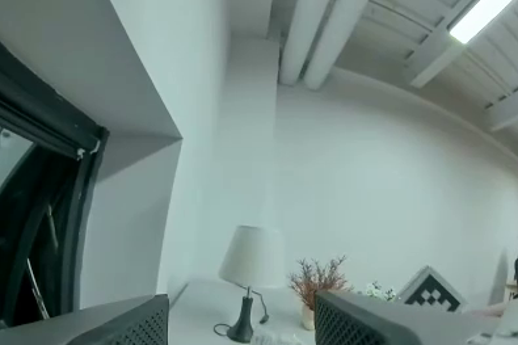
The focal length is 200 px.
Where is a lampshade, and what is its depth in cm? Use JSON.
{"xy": [252, 263], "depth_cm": 52.3}
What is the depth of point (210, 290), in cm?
92.9
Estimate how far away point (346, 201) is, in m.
1.338
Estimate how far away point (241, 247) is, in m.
0.553
